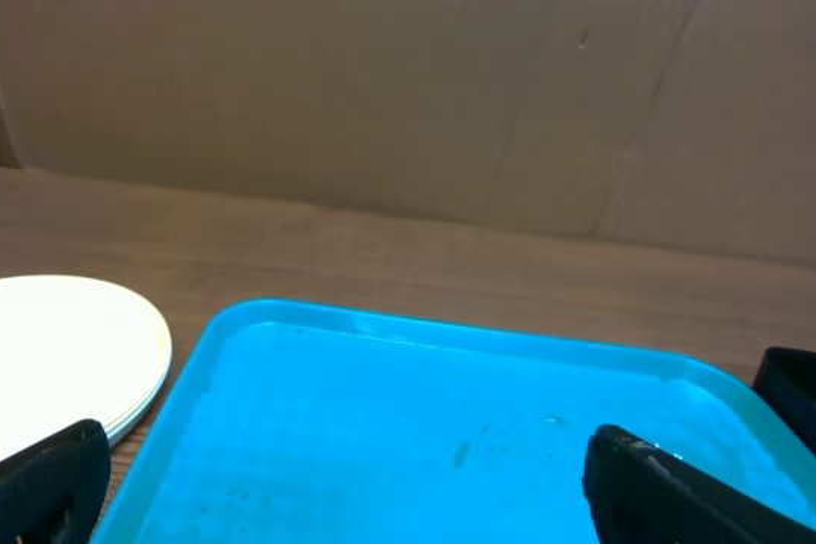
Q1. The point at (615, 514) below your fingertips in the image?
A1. Yes.

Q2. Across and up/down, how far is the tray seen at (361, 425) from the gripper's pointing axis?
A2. Right by 9mm; down by 151mm.

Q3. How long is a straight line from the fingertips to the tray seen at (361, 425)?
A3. Approx. 224mm.

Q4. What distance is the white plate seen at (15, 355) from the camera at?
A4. Approx. 324mm.

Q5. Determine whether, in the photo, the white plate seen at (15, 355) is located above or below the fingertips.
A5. Above.

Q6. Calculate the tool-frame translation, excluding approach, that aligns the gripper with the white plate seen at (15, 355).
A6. Left by 221mm; down by 120mm.

